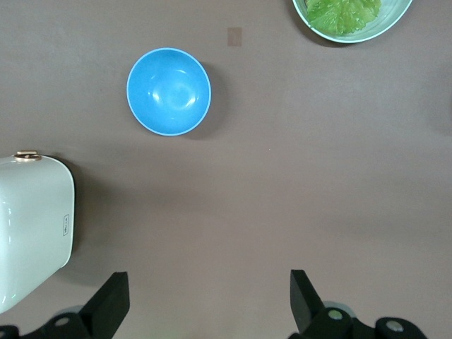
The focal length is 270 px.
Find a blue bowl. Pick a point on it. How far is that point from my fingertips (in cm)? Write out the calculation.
Where the fingertips would meet: pixel (211, 276), depth ≈ 16.4 cm
Blue bowl: pixel (168, 84), depth ≈ 47.2 cm
Ahead = object depth - fingertip depth = 47.2 - 16.4 = 30.8 cm
Right of the fingertips ≈ -9.3 cm
Down from the fingertips ≈ -21.5 cm
Distance = √(ahead² + right² + down²) = √(30.8² + (-9.3)² + (-21.5)²) = 38.7 cm
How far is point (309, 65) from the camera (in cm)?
46.5
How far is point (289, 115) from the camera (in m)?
0.485
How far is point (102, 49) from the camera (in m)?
0.473
